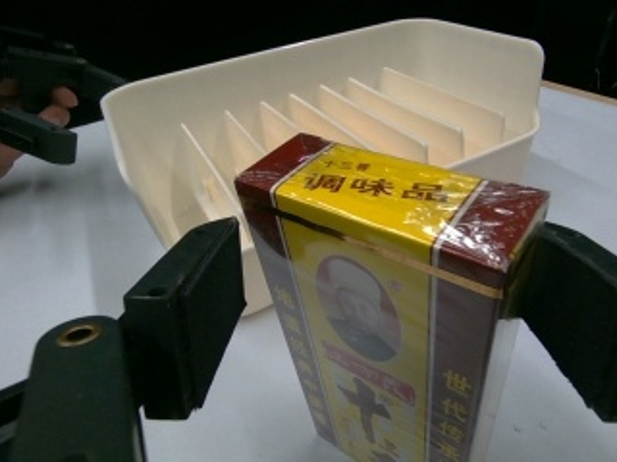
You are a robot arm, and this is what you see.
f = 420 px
Find the tray and give the pixel. -> x=157, y=106
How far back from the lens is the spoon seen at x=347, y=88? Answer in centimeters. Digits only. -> no spoon visible
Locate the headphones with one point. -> not in view
How far away from the viewer does the point at x=475, y=62 sit? Answer in centimeters. Digits only. -> 27.2
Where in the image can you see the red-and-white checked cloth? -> no red-and-white checked cloth visible
Give the pixel coordinates of the tall seasoning box. -> x=388, y=289
